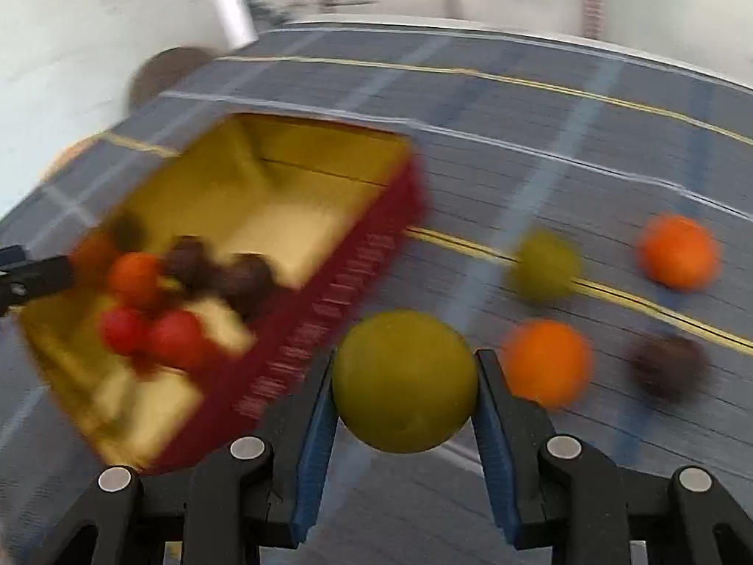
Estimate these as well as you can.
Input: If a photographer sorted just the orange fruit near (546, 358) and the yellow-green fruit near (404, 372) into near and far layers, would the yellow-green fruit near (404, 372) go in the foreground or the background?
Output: The foreground
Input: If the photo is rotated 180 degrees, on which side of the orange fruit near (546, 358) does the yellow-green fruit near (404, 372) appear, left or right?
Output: Right
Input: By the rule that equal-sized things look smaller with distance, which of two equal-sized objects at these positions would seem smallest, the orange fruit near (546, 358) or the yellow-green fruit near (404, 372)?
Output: The orange fruit
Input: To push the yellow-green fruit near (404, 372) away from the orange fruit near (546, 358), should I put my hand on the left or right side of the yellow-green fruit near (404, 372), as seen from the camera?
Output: Right
